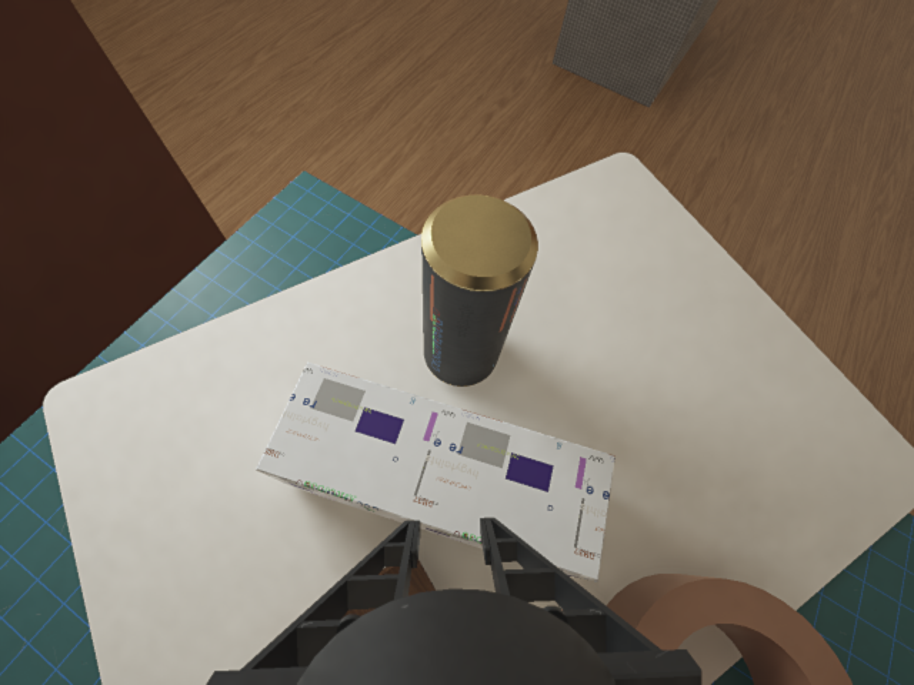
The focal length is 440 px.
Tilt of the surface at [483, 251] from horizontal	0°
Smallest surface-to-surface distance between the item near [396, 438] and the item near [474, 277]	3.3 centimeters
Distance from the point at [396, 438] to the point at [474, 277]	9.1 centimeters
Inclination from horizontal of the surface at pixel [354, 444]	0°
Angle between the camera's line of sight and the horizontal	65°
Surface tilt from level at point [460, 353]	90°
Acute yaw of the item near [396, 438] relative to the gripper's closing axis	19°
